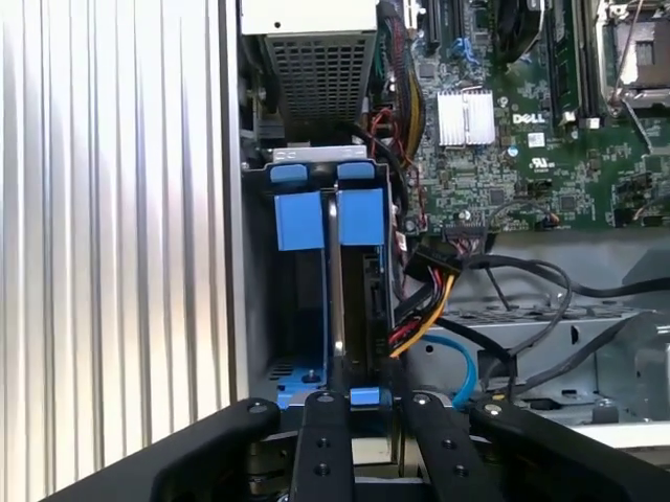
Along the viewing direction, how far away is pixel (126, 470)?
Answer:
0.083 m
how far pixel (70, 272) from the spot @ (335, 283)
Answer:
0.275 m
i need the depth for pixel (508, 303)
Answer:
0.341 m
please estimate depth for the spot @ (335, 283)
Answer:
0.201 m
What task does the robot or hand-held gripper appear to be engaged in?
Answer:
It appears to be working on the internal components of an open computer.
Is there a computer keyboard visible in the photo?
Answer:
No, there is no computer keyboard visible in the photo.
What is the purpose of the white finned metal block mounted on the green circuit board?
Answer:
It is a heat sink, which is normally used to draw heat away from an electronic component.
